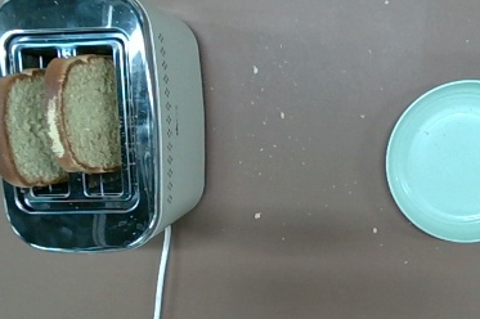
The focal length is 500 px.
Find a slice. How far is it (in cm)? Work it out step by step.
Pixel: (25, 161)
Edges: (9, 74), (33, 185)
Span in pixels = √((33 - 9)² + (185 - 74)²) = 114 px
Actual span ≈ 9.8 cm
Depth = focal length × actual span / span in pixels = 500 × 9.8 / 114 = 43.0 cm
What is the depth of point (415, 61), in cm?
61.8
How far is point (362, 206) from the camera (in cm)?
63.9
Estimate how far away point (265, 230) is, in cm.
64.7
